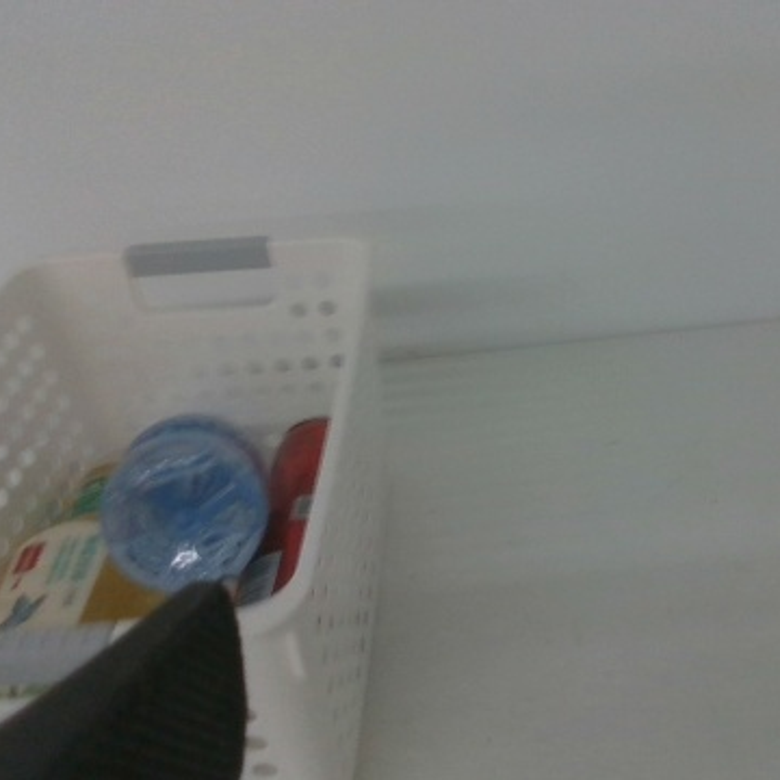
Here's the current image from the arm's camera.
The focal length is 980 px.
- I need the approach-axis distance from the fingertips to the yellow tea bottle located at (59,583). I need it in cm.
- 25.8 centimetres
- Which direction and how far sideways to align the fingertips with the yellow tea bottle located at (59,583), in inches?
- left 7.6 inches
